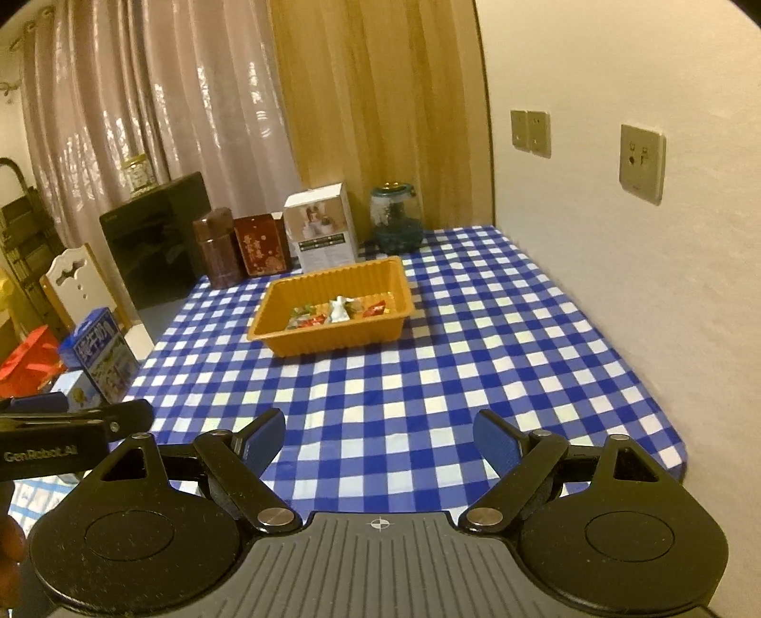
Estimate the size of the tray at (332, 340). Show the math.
Actual size: about 28.0 cm
Edges: (252, 320), (412, 295)
Size in pixels = sqrt((412 - 252)^2 + (320 - 295)^2) = 162 px
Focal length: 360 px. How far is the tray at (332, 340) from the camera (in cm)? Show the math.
Depth = focal length * actual size / size in pixels = 360 * 28.0 / 162 = 62.2 cm
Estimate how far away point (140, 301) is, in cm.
107.6
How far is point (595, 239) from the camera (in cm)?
49.0
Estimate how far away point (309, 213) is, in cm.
76.7
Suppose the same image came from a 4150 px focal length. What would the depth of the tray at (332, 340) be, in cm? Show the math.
Depth = focal length * actual size / size in pixels = 4150 * 28.0 / 162 = 717.3 cm
